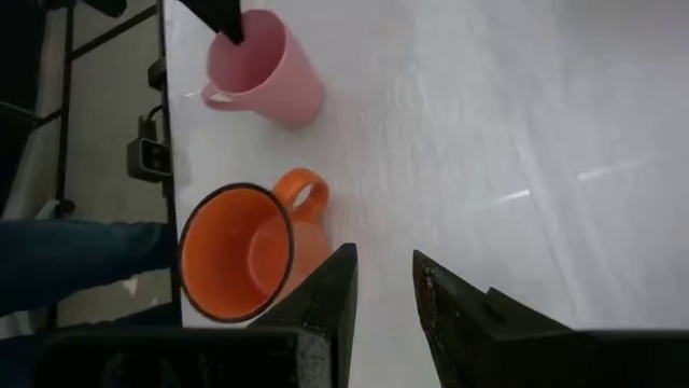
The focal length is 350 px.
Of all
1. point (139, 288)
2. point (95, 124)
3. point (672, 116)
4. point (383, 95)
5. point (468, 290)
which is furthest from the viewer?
point (95, 124)

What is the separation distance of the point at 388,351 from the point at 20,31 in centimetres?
315.2

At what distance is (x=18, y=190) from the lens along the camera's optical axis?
2114 mm

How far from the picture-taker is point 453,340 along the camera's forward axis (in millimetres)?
72

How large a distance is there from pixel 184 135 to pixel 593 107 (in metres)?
0.46

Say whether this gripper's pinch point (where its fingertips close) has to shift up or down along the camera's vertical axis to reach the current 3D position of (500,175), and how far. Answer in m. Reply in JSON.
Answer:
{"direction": "up", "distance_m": 0.037}

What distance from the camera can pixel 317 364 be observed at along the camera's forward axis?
4.6cm

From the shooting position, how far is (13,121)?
6.926 feet

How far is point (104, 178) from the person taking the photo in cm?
184.5

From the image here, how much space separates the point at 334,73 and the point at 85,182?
2076 millimetres

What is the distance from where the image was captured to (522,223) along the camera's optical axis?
0.967ft

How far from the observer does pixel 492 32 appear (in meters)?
0.34

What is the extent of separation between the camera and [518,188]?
0.30 m

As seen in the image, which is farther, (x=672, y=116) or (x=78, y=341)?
(x=672, y=116)

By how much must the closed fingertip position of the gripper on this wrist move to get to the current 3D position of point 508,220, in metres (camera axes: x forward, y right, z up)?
(0.190, 0.129, -0.002)

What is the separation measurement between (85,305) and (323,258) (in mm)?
1790

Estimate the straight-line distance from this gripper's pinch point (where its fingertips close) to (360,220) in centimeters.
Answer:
23.9

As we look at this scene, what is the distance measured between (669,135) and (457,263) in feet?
0.63

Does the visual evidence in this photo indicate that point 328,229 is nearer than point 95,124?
Yes

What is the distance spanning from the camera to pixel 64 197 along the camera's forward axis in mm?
1946

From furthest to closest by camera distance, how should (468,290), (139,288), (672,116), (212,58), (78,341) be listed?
1. (139,288)
2. (212,58)
3. (672,116)
4. (468,290)
5. (78,341)

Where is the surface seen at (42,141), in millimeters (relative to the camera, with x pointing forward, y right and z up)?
(2143, -1889, 340)

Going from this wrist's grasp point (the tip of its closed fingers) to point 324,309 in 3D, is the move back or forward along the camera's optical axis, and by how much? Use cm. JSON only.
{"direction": "back", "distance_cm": 4.4}

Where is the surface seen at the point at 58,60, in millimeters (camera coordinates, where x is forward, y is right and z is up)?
(2275, -1898, 893)

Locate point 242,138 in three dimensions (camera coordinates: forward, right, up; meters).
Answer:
(0.425, -0.126, 0.071)

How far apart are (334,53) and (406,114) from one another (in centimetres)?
12.1

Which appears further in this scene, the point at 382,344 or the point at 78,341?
the point at 382,344
